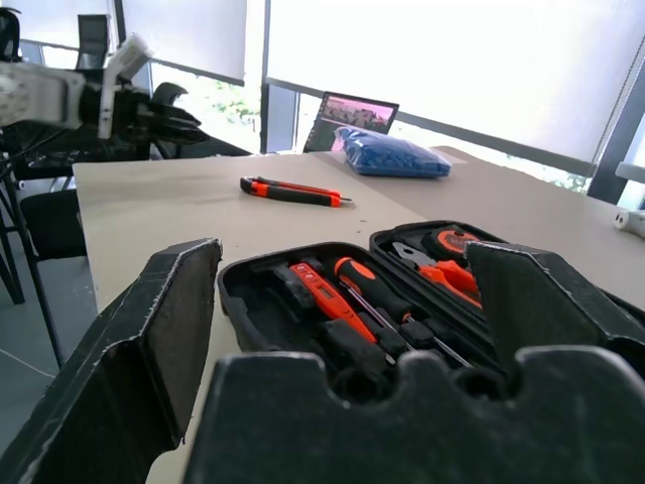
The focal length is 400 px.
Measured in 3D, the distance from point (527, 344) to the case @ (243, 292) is 259 mm.
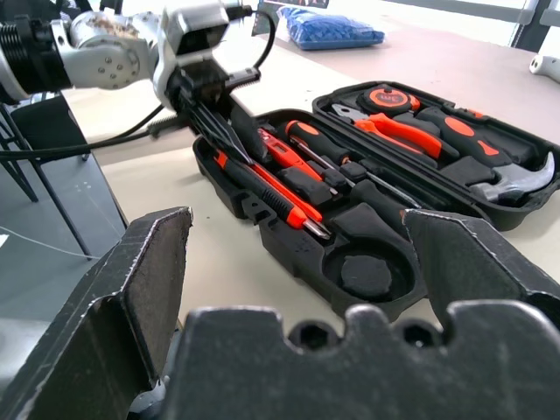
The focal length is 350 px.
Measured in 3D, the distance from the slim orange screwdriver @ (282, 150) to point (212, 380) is 298 mm.
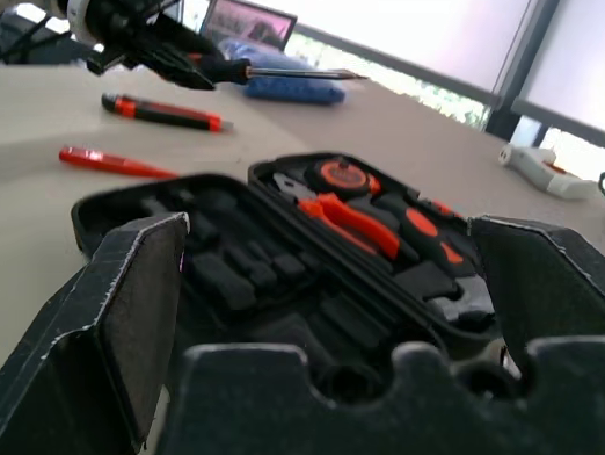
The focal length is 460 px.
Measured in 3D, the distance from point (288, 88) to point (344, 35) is 461 mm.
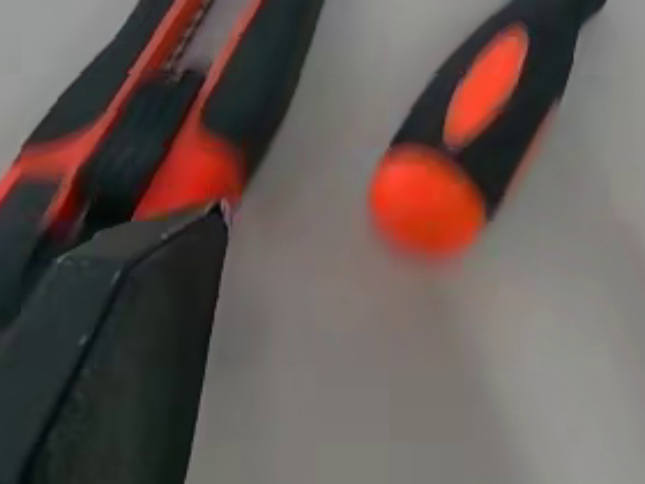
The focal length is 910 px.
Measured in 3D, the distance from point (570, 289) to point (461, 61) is 48 mm.
